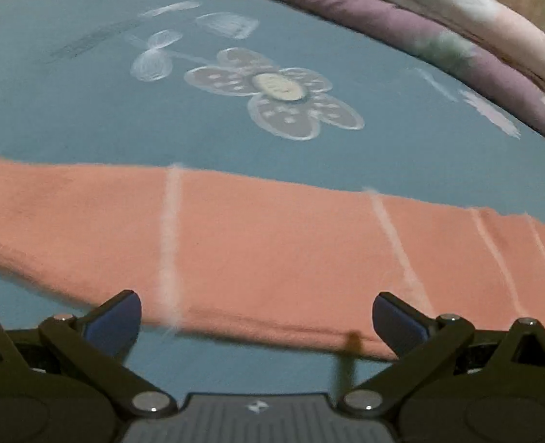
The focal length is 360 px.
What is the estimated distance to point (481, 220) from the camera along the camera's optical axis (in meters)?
0.277

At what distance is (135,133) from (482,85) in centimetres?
74.8

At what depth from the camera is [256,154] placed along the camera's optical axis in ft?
0.845

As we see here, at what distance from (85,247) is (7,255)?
42 mm

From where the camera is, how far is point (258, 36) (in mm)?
450

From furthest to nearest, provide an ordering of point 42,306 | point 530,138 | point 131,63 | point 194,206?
point 530,138, point 131,63, point 194,206, point 42,306

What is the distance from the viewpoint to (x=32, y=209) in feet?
0.521

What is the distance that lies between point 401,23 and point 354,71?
1.031 ft

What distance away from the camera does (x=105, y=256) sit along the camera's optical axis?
15.6cm

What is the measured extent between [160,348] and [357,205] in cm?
15.4

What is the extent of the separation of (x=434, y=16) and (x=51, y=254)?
2.663 ft

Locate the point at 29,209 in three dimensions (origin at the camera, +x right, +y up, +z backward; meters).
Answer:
(-0.127, 0.005, -0.158)

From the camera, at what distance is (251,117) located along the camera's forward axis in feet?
0.960

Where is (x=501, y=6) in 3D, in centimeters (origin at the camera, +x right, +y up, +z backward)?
(52.8, 47.9, -58.7)

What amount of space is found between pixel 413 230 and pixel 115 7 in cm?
48.6

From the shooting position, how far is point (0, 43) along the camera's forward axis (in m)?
0.281

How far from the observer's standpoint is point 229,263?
0.175 metres

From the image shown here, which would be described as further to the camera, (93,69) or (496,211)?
(496,211)

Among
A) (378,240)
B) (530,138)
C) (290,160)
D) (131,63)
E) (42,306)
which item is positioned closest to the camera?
(42,306)

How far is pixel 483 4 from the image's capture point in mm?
581

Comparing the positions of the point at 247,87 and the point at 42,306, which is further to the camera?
the point at 247,87

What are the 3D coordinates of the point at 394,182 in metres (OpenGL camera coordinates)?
(0.102, 0.032, -0.289)
